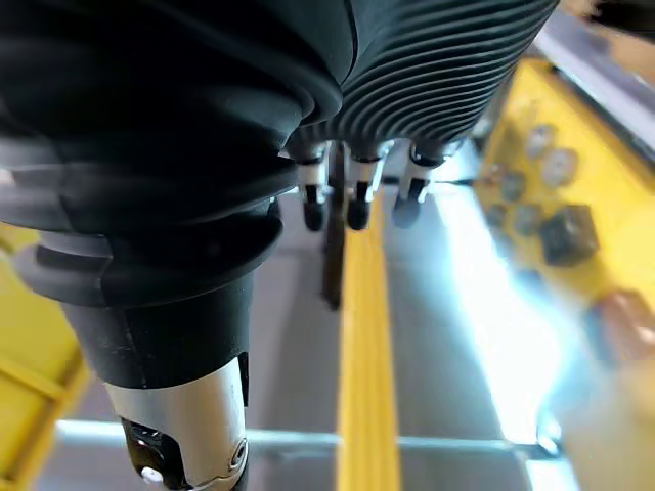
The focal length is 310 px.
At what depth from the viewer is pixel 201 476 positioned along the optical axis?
0.075 m

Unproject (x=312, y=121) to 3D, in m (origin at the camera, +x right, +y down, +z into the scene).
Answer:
(-0.001, -0.034, 0.076)

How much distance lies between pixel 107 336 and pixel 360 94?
8.4 centimetres

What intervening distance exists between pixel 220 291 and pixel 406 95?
0.244ft

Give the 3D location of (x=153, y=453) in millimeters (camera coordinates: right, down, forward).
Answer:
(-37, 44, 69)

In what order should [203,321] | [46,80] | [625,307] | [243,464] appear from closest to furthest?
[46,80], [203,321], [243,464], [625,307]

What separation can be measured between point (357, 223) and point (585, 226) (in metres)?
0.657

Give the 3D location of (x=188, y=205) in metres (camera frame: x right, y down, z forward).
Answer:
(-0.022, -0.009, 0.052)

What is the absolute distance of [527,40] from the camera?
0.074m

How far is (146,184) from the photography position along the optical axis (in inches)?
1.91

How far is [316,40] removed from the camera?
2.08 inches

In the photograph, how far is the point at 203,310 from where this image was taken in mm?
61

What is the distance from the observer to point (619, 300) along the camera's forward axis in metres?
0.505

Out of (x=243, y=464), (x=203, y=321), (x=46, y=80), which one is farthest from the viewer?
(x=243, y=464)

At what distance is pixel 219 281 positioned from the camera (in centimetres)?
5.9

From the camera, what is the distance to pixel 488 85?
0.089 m

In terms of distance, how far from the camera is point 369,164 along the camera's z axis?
147mm

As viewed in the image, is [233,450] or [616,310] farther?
[616,310]

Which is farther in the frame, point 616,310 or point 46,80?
point 616,310

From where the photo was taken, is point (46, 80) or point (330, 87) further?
point (330, 87)

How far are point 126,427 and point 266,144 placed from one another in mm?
67

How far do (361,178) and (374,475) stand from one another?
0.280 metres
